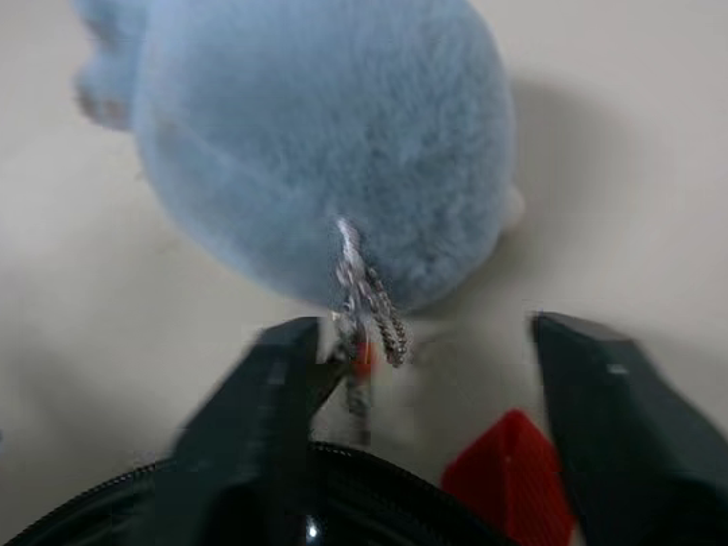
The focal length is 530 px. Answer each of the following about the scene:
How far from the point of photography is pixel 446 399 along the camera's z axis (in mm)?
123

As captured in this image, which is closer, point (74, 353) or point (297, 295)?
point (297, 295)

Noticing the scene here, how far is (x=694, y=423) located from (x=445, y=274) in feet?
0.173

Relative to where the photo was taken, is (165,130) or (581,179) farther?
(581,179)

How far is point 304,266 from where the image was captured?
0.336ft

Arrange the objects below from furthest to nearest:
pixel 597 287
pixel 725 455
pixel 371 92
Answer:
pixel 597 287 → pixel 371 92 → pixel 725 455

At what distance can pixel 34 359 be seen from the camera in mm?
166

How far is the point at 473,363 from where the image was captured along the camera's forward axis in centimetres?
12.5

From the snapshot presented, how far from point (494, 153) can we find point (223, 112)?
50mm

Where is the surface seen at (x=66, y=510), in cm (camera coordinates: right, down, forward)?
(-6.8, 5.5, 12.0)

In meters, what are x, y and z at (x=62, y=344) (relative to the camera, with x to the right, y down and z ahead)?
(-0.095, 0.023, 0.166)

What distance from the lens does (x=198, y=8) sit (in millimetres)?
95

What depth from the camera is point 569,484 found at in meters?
0.087

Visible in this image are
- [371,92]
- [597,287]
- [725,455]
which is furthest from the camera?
[597,287]

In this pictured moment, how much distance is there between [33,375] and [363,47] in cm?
14.4

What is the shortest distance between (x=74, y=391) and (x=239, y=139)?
10.5 centimetres

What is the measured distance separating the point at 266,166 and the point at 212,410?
0.147 ft

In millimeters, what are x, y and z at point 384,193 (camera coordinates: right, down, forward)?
(4, -14, 95)

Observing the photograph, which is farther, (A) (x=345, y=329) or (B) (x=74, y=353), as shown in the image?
(B) (x=74, y=353)

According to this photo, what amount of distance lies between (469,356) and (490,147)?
2.06 inches

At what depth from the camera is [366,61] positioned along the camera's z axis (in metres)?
0.089

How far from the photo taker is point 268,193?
9.7 centimetres

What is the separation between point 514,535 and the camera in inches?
3.81
